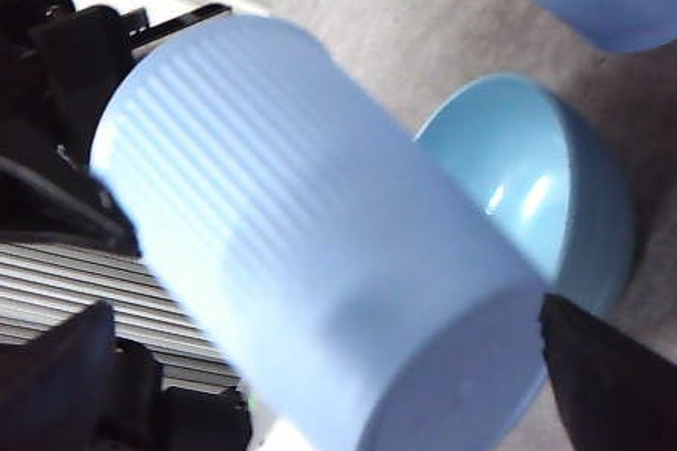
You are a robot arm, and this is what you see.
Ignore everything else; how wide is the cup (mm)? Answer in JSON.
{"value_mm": 66}
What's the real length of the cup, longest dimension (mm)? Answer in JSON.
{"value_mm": 125}
